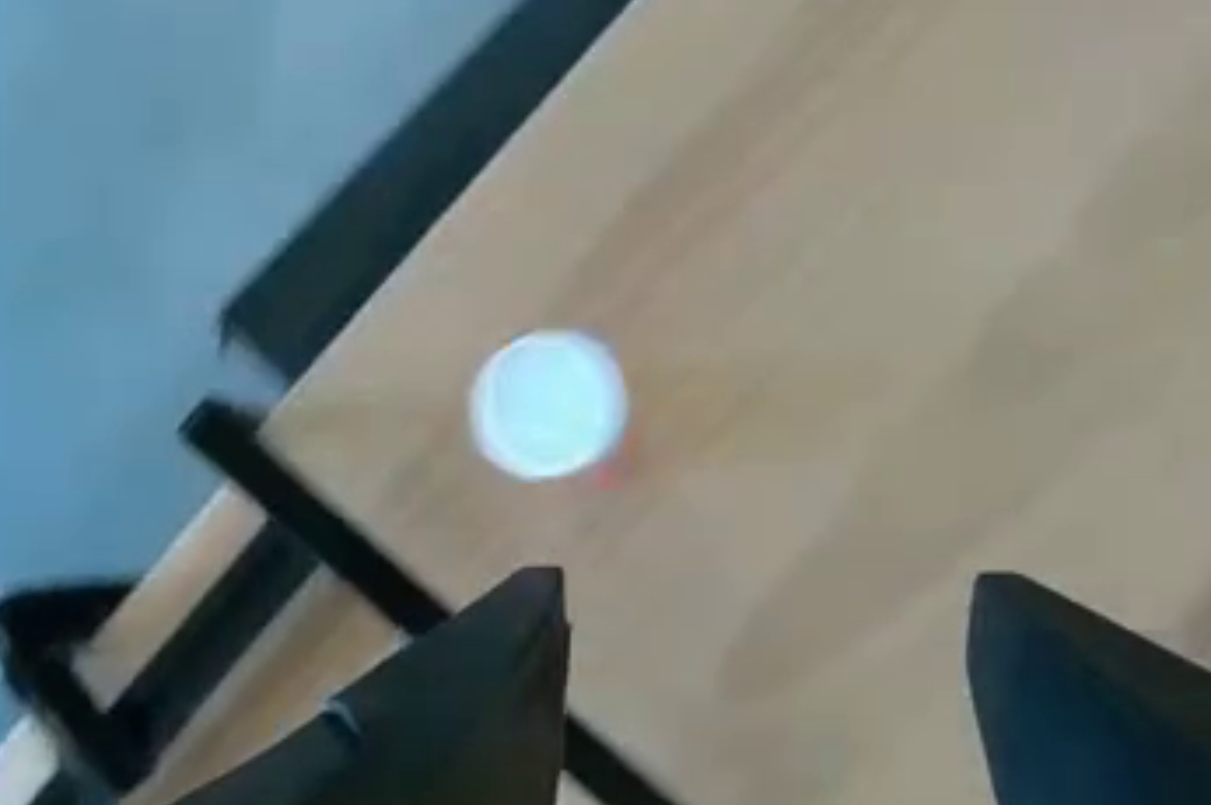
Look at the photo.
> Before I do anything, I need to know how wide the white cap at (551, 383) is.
Around 28 mm across.
